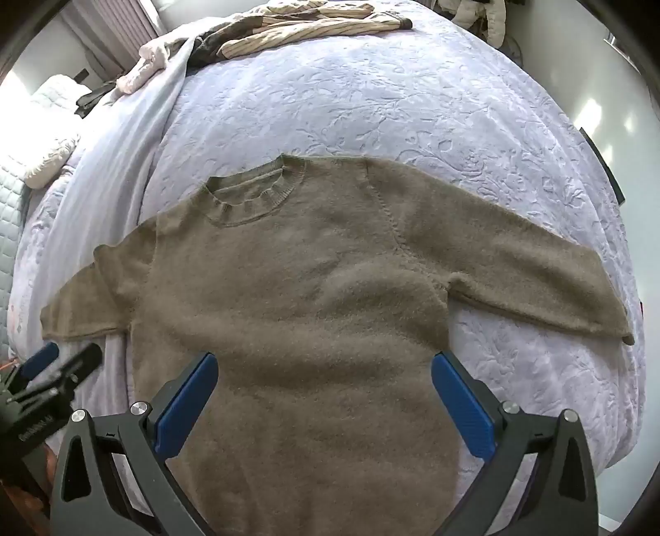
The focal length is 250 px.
**Is the olive-brown knit sweater at column 296, row 296 less than 70 centimetres from the camera?**
yes

**Depth of the lavender embossed bedspread at column 391, row 103 from the viewer, in cm? Tell me briefly.**
32.3 centimetres, roughly.

**What's the distance to pixel column 423, row 278 from the camera position, in cm? Tell me briefly.**
It's about 24.2 centimetres away.

**When you look at this photo, can you tell me which of the two, pixel column 512, row 291 or pixel column 250, row 181, is positioned farther away from the camera that took it? Tell me briefly.**
pixel column 250, row 181

**How long would a straight line from pixel column 512, row 291 to the olive-brown knit sweater at column 296, row 296 be, in cm? Tell me briefly.**
Around 24.0 centimetres.

**Is it the case that pixel column 334, row 414 lies farther from the camera than pixel column 233, row 138?**
no

**Length of the straight line joining the lavender embossed bedspread at column 391, row 103 and pixel column 334, row 414, in cm? Tell me briefly.**
I'd say 43.7 centimetres.

